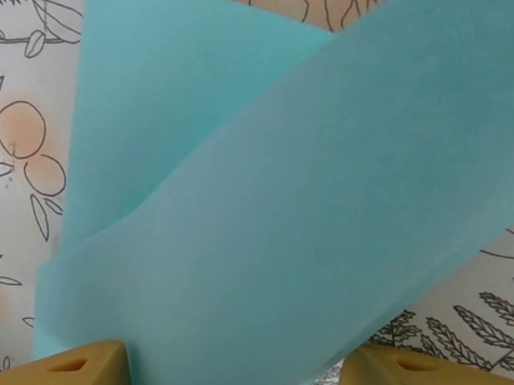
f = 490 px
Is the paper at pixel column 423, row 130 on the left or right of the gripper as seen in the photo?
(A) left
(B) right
B
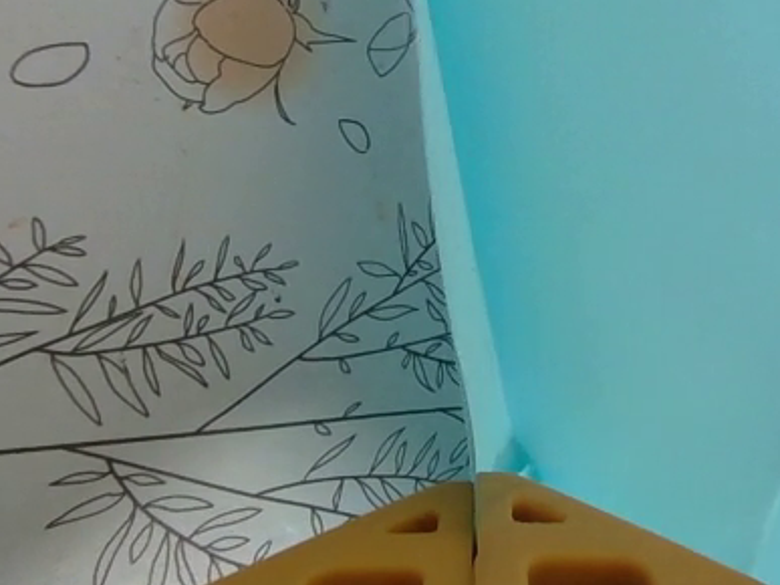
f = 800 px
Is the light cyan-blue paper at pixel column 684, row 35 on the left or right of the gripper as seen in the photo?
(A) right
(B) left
A
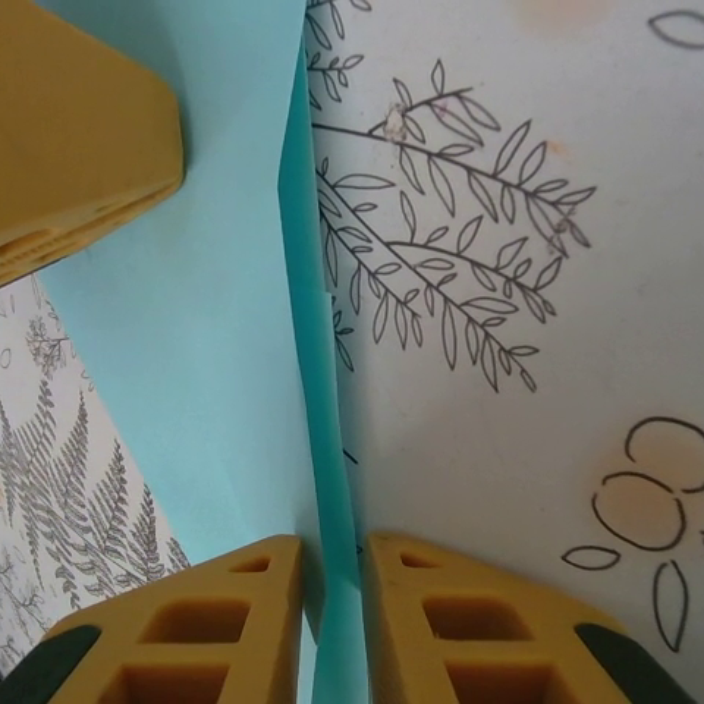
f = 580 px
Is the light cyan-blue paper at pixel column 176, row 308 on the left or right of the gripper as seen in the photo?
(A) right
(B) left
B
